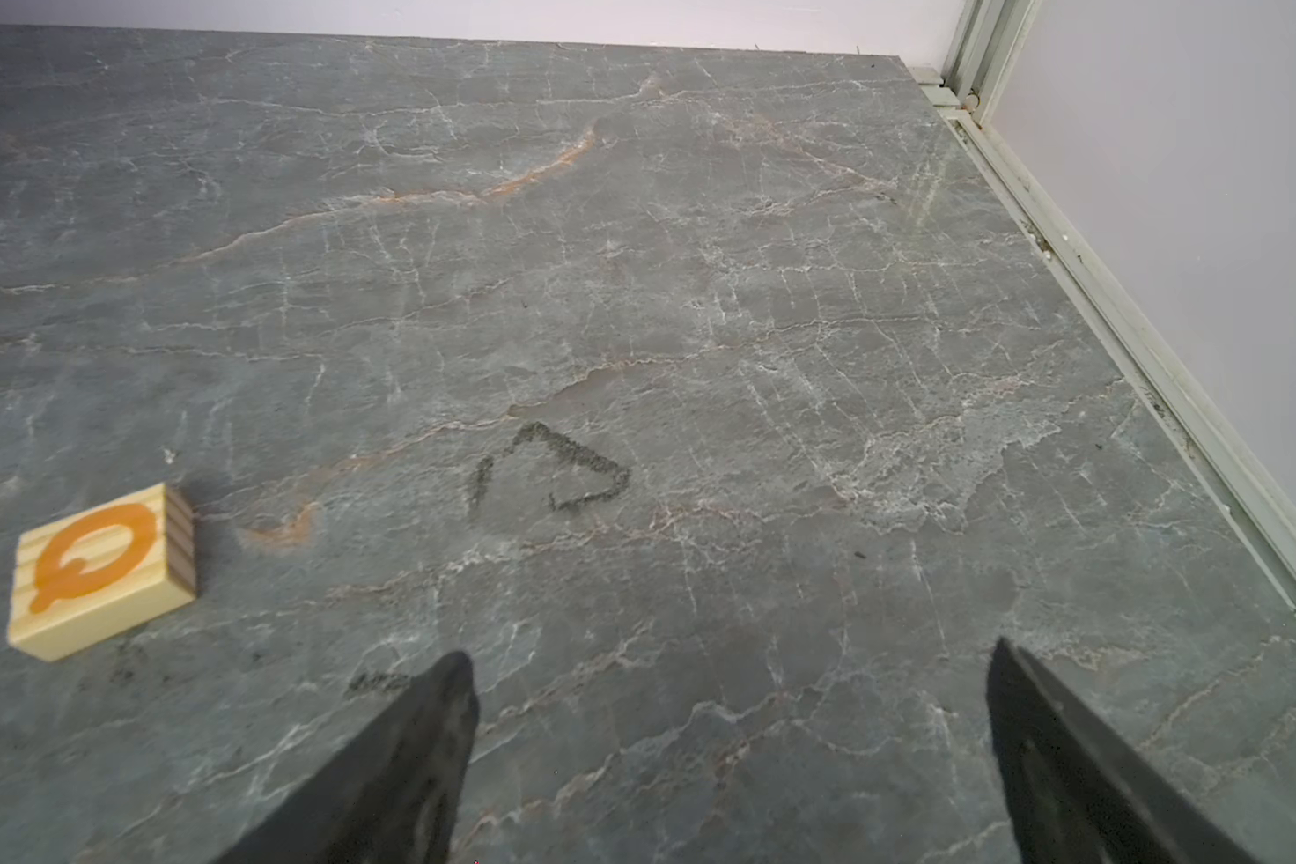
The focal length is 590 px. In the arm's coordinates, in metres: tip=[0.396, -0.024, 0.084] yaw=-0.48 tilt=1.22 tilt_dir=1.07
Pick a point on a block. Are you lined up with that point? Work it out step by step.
Block: at (106, 569)
Spot straight below the gripper: (708, 782)
Offset right in the image ≈ -0.154 m
Offset up in the image ≈ 0.035 m
Image right, in the arm's axes = (cos(yaw), sin(yaw)) = (cos(-0.48), sin(-0.48)) = (0.887, -0.462)
Image up, in the arm's axes = (-sin(yaw), cos(yaw)) = (0.462, 0.887)
Move = offset right * image right + offset up * image up = -0.154 * (0.887, -0.462) + 0.035 * (0.462, 0.887) = (-0.120, 0.102) m
Target = tip + move = (0.396, -0.024) + (-0.120, 0.102) = (0.276, 0.078) m
Length of the move = sqrt((-0.120)^2 + 0.102^2) = 0.157 m
Lined up (within 0.02 m)? 0.157 >= 0.02, so no
